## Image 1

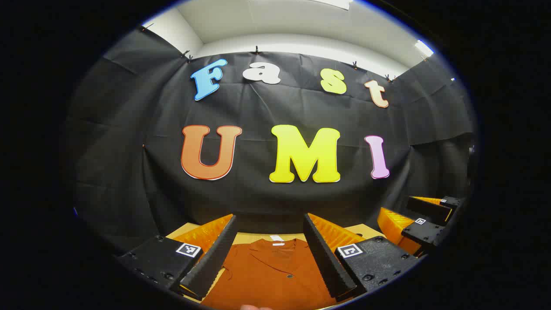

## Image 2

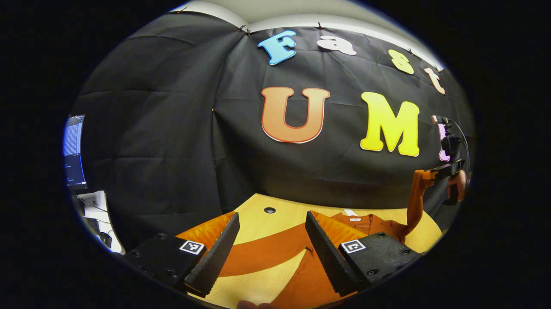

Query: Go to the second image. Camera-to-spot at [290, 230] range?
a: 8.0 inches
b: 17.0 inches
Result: b
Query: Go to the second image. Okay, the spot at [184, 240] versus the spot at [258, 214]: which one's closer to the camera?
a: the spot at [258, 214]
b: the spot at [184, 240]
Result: b
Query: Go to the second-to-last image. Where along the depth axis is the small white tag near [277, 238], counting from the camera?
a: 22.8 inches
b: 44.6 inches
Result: a
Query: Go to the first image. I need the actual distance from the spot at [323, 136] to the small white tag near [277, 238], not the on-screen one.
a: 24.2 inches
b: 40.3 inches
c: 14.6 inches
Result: a
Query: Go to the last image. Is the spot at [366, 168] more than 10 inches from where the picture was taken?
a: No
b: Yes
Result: b
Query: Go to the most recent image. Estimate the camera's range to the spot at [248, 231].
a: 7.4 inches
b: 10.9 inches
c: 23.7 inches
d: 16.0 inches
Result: d
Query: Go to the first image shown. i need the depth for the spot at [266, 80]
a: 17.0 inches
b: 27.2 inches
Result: b
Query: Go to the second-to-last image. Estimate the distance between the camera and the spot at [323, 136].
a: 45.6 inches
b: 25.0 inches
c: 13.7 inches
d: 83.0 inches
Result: b
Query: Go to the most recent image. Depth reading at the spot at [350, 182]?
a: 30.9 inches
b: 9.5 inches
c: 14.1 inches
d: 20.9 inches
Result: d
